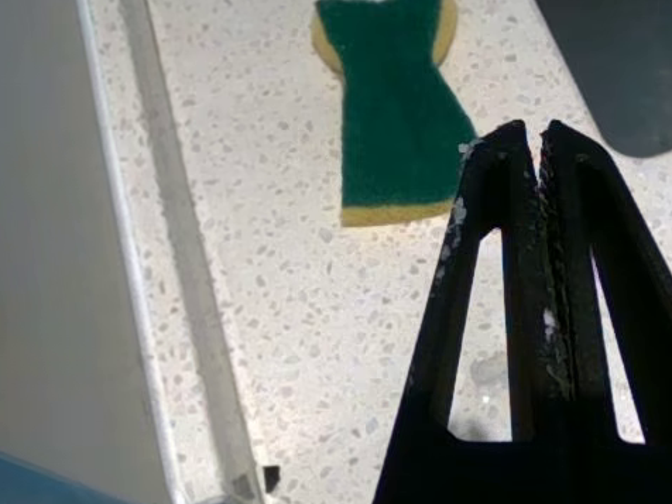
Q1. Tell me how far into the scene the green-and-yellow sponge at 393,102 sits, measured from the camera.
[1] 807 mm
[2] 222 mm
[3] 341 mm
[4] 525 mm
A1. [3] 341 mm

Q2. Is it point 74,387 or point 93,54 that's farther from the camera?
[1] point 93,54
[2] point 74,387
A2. [1] point 93,54

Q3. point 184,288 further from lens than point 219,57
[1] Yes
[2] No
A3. [2] No

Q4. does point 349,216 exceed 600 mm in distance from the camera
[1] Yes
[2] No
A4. [2] No

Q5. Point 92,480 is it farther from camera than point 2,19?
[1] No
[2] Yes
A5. [1] No

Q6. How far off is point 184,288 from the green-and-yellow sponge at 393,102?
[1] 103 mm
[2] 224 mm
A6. [1] 103 mm

